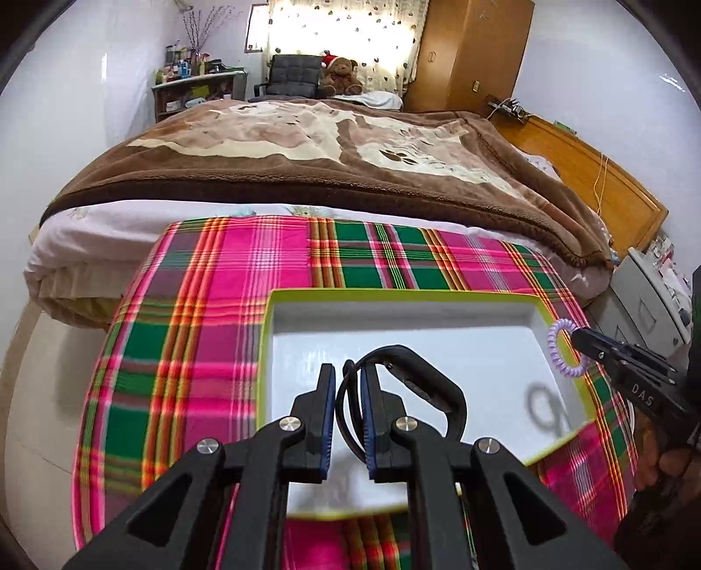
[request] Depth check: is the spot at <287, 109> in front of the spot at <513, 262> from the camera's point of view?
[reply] no
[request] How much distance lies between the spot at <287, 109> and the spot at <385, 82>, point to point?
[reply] 1.40 metres
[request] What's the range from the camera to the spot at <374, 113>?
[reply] 1.27 metres
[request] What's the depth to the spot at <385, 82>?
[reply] 1.78 metres
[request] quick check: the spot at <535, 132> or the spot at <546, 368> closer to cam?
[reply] the spot at <546, 368>
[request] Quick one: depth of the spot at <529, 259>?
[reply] 0.34 metres
